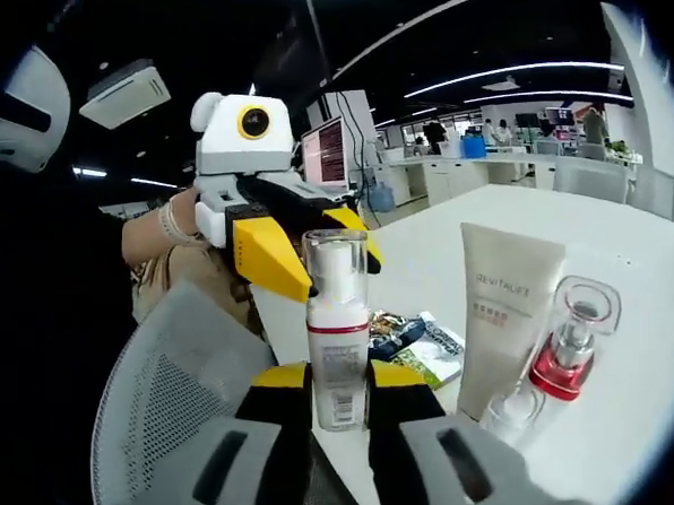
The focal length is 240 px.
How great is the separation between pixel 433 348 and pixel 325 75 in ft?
1.902

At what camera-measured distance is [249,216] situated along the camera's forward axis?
11.0cm

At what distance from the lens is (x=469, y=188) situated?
2.355 meters

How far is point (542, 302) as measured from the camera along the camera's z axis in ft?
0.254

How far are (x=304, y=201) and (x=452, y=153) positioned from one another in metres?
3.030

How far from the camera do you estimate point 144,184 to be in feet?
12.457

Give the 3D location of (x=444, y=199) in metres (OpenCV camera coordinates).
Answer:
(1.365, -0.681, 2.756)

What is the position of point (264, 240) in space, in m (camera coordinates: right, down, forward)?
(-0.030, -0.005, 0.096)

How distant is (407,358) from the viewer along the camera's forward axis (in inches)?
10.08

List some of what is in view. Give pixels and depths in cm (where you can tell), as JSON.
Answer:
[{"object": "pump bottle", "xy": [337, 337], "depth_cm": 9.7}, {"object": "worktop", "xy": [615, 393]}, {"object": "white tube", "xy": [497, 325], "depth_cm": 10.3}, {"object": "red-based pump jar", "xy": [570, 348]}]

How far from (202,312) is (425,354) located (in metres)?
0.286

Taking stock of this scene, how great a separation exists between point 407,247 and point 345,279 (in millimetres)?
489

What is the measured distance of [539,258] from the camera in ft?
0.250

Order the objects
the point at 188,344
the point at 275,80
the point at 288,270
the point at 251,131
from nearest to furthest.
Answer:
the point at 288,270
the point at 251,131
the point at 188,344
the point at 275,80

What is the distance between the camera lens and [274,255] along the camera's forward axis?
9.2cm

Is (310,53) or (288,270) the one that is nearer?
(288,270)

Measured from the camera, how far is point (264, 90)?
30.70 inches

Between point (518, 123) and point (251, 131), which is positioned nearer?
point (251, 131)
